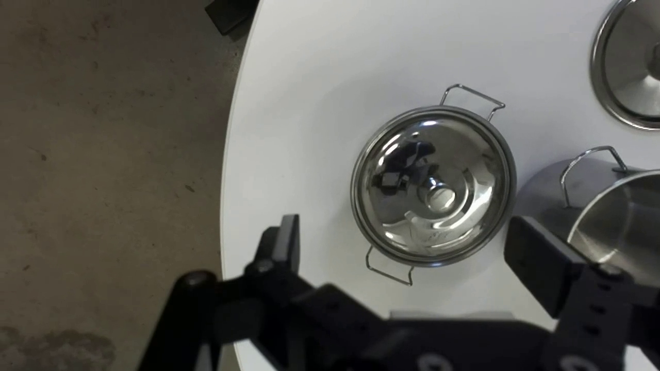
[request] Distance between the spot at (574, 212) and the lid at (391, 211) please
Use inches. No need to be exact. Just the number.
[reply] 4
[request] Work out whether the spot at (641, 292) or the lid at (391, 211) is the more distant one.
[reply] lid at (391, 211)
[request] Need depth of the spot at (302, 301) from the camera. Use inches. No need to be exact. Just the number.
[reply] 4
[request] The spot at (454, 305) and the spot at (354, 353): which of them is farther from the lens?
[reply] spot at (454, 305)
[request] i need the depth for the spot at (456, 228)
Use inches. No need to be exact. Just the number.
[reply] 9
